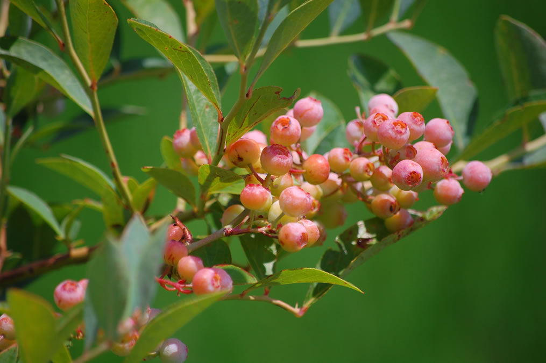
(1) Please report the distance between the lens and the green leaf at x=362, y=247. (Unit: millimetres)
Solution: 261
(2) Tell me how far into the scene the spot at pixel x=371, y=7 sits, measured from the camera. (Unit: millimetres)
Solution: 347
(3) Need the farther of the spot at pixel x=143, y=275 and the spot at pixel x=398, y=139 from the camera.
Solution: spot at pixel x=398, y=139
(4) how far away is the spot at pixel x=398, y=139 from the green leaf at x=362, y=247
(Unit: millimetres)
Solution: 48
